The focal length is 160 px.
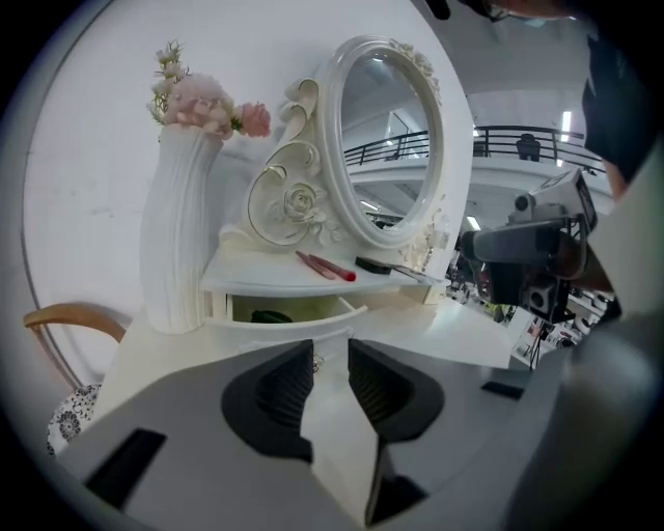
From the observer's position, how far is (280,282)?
16.4 cm

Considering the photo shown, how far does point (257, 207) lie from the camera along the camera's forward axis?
22.8 cm

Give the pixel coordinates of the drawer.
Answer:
[286, 324]

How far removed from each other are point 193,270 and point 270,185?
16.7 cm

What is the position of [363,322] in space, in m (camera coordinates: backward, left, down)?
(-0.308, -0.067, 0.118)

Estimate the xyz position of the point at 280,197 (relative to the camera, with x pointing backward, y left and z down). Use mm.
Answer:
(-240, 83, -111)

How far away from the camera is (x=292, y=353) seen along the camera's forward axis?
8.3 cm

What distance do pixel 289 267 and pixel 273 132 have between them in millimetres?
236

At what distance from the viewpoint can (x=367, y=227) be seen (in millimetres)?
354

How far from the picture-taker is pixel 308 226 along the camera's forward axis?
0.287 m

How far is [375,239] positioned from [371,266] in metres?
0.088

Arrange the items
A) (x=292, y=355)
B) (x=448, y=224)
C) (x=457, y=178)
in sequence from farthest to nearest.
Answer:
(x=457, y=178)
(x=448, y=224)
(x=292, y=355)

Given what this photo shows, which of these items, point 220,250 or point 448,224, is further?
point 448,224

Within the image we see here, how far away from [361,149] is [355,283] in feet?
17.120

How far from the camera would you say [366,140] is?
12.578ft

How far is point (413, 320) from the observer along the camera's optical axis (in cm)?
35.2

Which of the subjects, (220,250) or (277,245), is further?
(277,245)

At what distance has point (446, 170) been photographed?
1.582 feet
